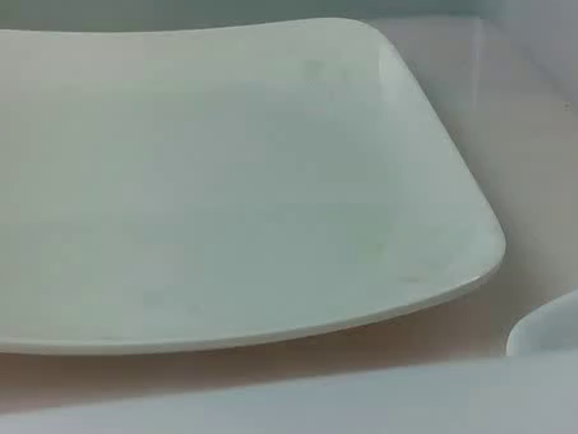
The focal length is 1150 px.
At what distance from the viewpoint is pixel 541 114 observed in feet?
1.770

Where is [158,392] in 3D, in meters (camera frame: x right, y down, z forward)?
(-0.041, 0.055, 0.357)

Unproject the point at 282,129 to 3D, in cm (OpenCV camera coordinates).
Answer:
(-0.3, -3.8, 50.5)

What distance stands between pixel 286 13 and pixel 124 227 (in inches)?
9.11

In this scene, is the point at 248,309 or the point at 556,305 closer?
the point at 556,305

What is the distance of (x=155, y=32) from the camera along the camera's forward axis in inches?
22.29

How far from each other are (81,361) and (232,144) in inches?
6.00

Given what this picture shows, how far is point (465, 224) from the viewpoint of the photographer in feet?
1.378

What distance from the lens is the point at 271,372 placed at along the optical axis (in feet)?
1.202

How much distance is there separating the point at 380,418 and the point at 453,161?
32.0 centimetres

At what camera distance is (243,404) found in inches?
5.79

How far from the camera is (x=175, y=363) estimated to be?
36.8 cm

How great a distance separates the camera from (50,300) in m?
0.391

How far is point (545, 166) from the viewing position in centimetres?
49.6

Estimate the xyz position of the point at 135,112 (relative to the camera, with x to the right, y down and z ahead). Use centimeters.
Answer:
(-6.8, -4.6, 51.4)

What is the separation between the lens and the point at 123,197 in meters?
0.454

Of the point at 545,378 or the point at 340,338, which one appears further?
the point at 340,338

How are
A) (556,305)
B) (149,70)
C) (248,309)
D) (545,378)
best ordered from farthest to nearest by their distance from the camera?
(149,70) > (248,309) > (556,305) > (545,378)

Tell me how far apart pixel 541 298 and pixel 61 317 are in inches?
6.61

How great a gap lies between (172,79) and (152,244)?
0.136 meters

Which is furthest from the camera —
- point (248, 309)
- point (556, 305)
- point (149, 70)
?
point (149, 70)

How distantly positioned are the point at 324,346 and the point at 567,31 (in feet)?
0.820
